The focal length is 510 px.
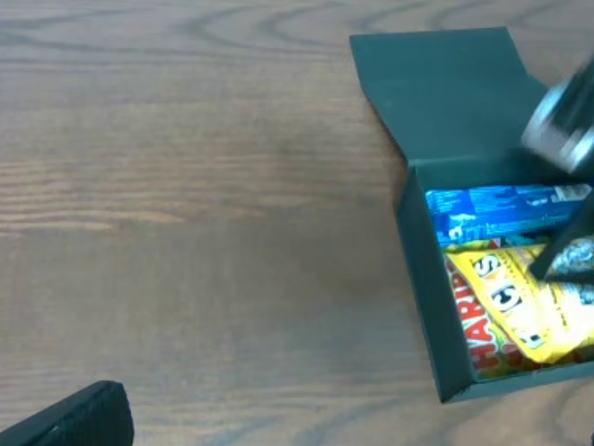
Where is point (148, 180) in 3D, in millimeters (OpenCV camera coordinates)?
(-137, -40, 497)

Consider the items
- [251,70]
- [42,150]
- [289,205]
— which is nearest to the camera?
[289,205]

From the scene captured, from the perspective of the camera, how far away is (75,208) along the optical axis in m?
0.484

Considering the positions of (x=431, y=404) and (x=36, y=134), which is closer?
(x=431, y=404)

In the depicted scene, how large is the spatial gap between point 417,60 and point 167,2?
0.979 ft

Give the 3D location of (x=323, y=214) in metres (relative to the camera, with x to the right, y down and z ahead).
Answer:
(0.026, -0.008, 0.478)

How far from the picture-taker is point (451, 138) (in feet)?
1.370

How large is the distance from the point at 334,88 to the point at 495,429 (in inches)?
14.68

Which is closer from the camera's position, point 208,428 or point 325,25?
point 208,428

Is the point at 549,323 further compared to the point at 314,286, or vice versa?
the point at 314,286

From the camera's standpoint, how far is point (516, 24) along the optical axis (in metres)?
0.605

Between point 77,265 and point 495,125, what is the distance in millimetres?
380

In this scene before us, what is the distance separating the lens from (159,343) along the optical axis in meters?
0.423

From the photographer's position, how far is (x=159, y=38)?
58.6cm

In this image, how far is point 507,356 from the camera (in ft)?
1.246

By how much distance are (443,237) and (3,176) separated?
1.330 feet

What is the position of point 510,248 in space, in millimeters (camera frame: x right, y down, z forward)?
(181, 22, 410)

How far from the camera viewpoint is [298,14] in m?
0.607

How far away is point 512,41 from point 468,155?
0.270 meters

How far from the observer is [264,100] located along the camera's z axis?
54.4 centimetres

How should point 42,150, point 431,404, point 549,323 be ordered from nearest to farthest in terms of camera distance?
point 549,323
point 431,404
point 42,150

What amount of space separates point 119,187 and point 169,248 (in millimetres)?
82

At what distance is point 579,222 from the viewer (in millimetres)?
279
